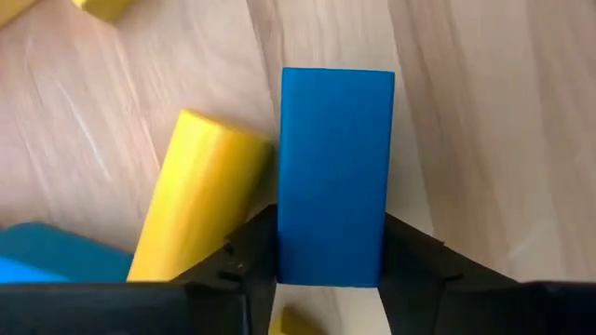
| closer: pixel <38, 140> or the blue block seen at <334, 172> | blue block seen at <334, 172> |
